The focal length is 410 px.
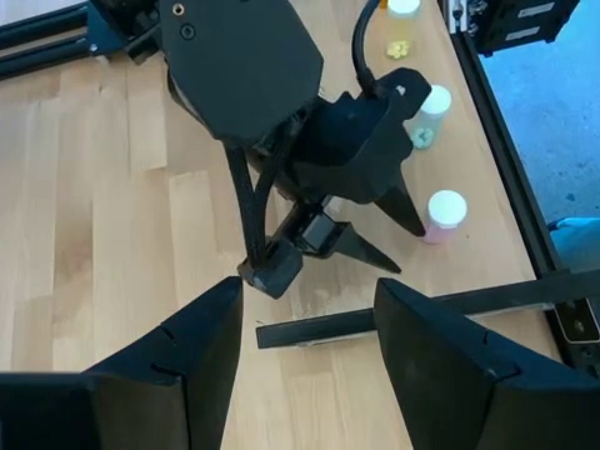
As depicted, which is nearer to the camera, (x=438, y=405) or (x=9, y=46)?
(x=438, y=405)

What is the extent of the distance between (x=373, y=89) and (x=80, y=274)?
0.364 m

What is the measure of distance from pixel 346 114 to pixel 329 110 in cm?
1.5

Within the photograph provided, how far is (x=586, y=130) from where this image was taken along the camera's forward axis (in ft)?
4.206

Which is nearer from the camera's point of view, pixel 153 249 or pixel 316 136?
pixel 316 136

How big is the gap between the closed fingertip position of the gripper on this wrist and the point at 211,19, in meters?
0.123

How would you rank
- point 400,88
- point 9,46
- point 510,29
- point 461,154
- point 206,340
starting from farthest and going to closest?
point 510,29 → point 9,46 → point 461,154 → point 400,88 → point 206,340

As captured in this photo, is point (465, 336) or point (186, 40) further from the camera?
point (186, 40)

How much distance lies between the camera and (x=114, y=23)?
0.729 ft

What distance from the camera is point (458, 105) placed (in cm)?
38.4

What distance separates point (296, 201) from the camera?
28.3 cm

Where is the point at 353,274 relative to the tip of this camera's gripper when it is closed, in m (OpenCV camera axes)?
(0.042, 0.022, 0.239)

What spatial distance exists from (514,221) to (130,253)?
14.58 inches

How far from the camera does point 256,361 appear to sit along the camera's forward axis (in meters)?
0.376

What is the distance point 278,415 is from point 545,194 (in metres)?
1.173

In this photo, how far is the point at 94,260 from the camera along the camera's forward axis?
42.7 centimetres

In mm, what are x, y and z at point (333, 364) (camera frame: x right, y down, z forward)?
(29, 127, 369)

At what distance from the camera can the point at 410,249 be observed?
35.0cm

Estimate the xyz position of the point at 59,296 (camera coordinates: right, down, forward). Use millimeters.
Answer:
(-261, 78, 418)

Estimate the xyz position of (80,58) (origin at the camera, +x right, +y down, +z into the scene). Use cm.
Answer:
(-29.4, -22.4, 52.2)

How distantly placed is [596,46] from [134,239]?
1591mm

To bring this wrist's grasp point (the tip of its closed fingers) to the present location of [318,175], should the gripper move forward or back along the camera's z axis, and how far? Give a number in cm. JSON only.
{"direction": "forward", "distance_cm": 12.4}

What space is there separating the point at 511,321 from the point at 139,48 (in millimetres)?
361

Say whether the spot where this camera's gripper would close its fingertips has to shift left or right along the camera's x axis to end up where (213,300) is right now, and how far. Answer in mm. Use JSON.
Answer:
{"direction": "left", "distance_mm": 22}

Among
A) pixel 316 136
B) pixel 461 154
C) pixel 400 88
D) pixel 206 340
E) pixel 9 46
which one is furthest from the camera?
pixel 9 46

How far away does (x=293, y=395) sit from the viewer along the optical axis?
0.364m

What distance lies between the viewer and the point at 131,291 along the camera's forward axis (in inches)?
16.18
